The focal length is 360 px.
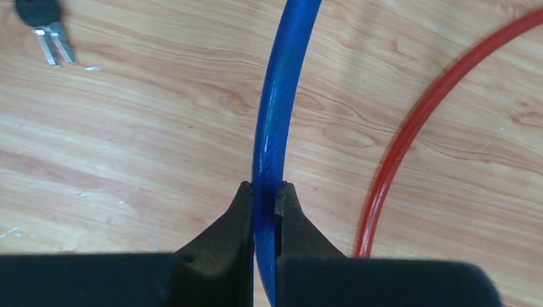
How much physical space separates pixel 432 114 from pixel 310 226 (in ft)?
0.794

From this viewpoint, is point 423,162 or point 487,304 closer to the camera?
point 487,304

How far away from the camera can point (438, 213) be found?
1.008ft

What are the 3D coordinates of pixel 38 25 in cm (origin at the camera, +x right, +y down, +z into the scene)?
(-16.9, -9.3, 26.5)

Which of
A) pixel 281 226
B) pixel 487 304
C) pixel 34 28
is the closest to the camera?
pixel 487 304

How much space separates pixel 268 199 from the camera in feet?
0.420

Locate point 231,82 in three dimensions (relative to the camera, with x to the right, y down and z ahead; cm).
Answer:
(-3.1, -5.6, 28.5)

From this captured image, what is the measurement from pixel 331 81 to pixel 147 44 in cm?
14.6

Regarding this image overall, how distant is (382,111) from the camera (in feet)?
0.966

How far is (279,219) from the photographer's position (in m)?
0.103

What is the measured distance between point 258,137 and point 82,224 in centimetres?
22.4

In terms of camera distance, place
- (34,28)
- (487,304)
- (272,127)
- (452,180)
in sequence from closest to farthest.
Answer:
(487,304)
(272,127)
(34,28)
(452,180)

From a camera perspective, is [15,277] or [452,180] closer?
[15,277]

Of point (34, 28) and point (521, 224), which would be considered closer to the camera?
point (34, 28)

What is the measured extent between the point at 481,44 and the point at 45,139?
14.05 inches

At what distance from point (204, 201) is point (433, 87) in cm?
21.0

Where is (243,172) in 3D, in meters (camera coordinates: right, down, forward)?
(-0.022, 0.015, 0.294)

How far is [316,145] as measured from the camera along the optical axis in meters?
0.295

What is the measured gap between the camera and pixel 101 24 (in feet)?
0.903

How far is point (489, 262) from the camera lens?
315 mm

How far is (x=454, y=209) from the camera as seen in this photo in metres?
0.308

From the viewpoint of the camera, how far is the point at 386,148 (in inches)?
11.74

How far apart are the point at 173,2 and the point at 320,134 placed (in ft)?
0.502
